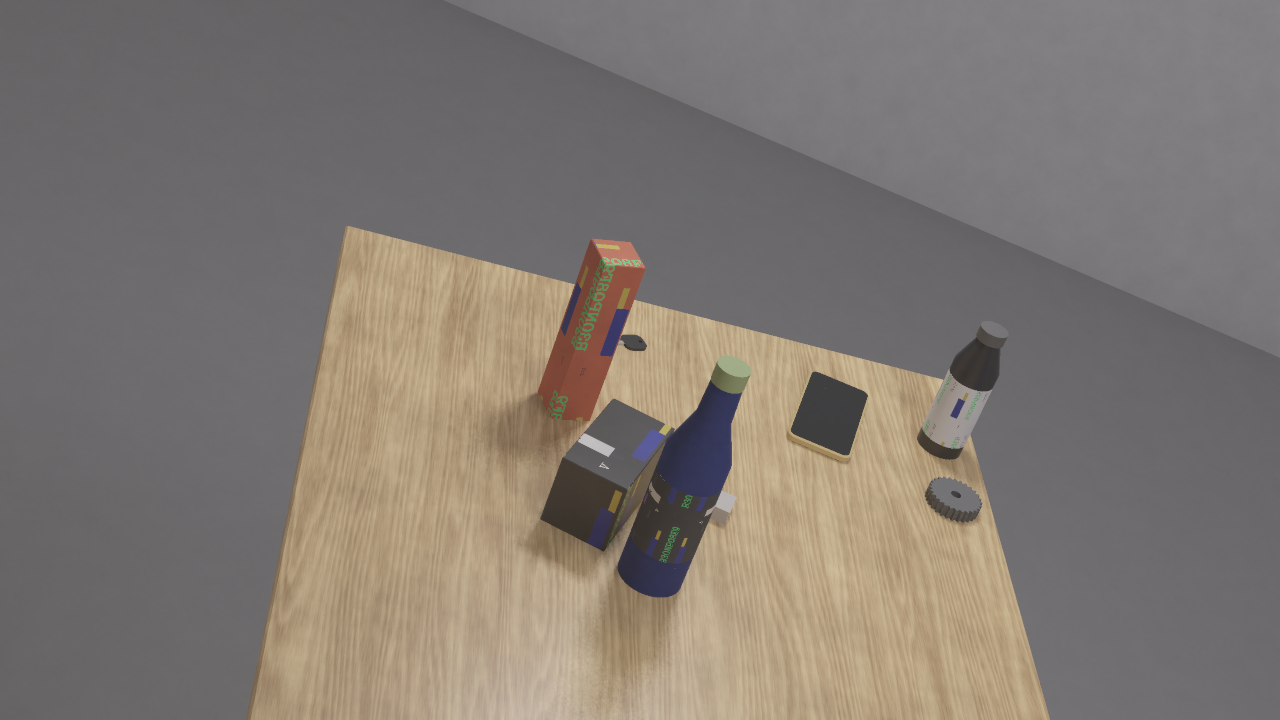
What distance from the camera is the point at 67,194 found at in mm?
3619

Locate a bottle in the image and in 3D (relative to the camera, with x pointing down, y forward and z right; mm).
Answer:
[684, 488], at (109, 1713, 38)

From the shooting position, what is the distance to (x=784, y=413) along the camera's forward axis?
6.870 ft

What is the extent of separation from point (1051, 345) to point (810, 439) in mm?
2382

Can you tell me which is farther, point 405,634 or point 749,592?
point 749,592

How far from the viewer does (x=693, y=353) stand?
213.6 centimetres

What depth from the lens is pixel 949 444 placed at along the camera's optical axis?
2107 mm

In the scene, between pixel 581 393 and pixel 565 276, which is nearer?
pixel 581 393

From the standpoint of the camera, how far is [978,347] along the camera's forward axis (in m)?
2.061

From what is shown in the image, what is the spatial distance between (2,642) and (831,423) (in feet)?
4.053

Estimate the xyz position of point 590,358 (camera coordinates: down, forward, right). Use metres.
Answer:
(-0.001, 1.922, -0.047)

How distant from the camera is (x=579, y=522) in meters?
1.802

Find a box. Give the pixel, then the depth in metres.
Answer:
(605, 474), 1.778 metres

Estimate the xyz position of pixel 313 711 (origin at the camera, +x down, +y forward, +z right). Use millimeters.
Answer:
(266, 1532, -247)

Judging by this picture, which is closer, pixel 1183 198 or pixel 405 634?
pixel 405 634

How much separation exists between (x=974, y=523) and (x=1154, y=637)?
1632 mm

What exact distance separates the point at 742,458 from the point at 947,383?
24.4cm

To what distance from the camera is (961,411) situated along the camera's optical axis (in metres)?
2.085

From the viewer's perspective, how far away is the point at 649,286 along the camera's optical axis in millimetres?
3997
